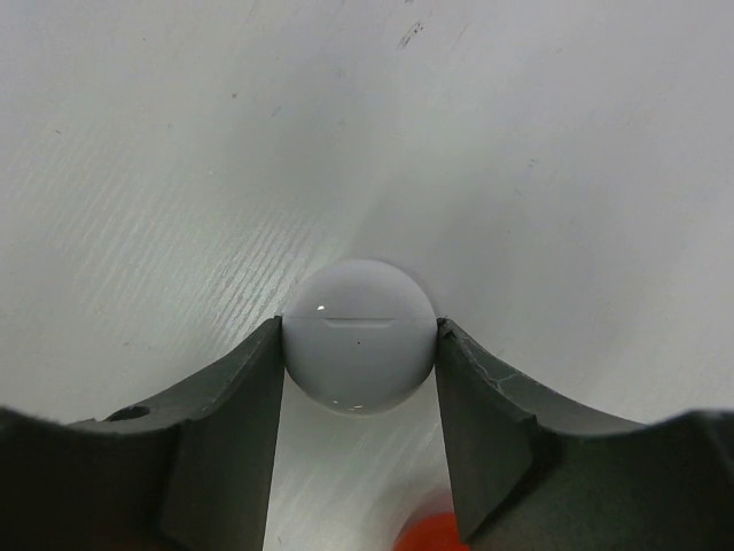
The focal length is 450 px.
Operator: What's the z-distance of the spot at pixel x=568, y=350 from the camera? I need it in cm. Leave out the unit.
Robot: 15.0
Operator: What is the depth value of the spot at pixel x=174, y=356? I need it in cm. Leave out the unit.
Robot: 15.1
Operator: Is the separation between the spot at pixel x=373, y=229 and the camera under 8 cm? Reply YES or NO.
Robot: NO.
